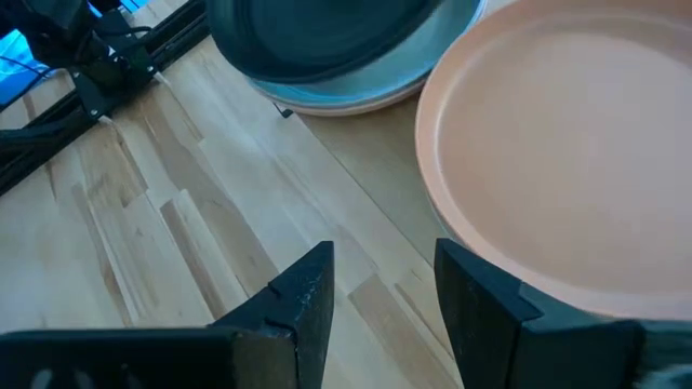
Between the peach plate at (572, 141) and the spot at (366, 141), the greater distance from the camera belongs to the spot at (366, 141).
